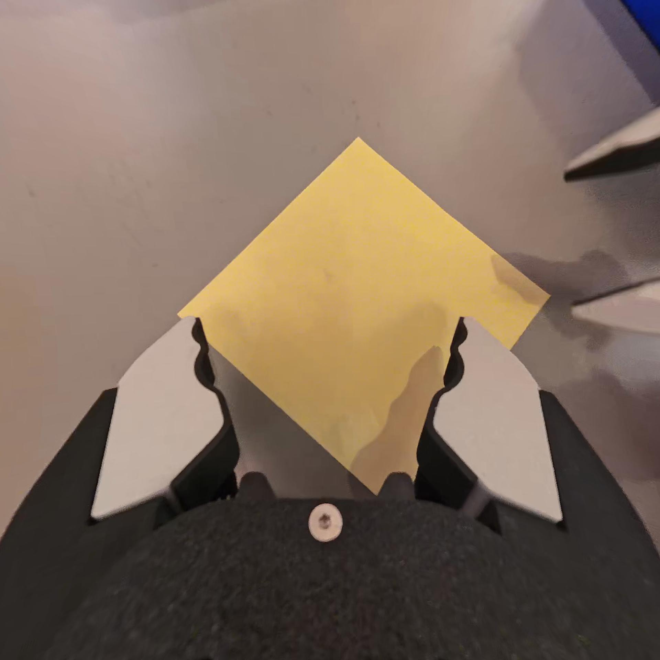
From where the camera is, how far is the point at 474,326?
109 mm

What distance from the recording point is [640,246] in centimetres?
17.8

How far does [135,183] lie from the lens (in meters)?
0.162

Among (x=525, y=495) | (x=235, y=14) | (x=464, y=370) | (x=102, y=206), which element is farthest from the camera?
(x=235, y=14)

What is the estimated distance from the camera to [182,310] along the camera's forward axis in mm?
151

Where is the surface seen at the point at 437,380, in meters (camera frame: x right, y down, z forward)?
(0.060, 0.028, 0.155)

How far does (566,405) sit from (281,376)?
0.161 metres

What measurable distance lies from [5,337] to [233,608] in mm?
187

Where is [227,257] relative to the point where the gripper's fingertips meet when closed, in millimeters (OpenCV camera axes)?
(-58, -31, 15)

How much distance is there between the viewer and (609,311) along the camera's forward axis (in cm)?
10.1

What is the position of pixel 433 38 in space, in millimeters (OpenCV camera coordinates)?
(73, -206, 196)

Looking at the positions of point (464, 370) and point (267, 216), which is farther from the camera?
point (267, 216)

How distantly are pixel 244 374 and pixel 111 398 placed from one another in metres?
0.072

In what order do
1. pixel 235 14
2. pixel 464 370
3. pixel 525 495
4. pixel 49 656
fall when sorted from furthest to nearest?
pixel 235 14, pixel 464 370, pixel 525 495, pixel 49 656

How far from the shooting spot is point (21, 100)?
0.165 meters

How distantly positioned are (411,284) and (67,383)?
190 millimetres

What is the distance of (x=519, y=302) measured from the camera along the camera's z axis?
16.6 cm

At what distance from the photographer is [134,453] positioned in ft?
0.211

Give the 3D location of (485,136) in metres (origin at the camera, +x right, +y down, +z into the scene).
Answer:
(0.104, -0.129, 0.185)

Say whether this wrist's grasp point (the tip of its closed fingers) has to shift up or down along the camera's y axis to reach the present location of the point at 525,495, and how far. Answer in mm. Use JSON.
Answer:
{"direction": "down", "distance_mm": 44}

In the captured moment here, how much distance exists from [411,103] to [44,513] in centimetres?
25.4

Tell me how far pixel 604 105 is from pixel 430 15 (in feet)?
0.456

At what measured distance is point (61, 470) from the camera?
0.061m

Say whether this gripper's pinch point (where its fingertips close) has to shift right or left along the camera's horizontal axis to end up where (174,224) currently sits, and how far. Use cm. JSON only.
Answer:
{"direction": "left", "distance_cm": 8.8}

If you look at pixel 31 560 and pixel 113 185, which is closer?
pixel 31 560

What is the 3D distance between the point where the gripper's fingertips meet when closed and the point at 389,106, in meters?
0.150

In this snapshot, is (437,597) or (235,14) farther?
(235,14)
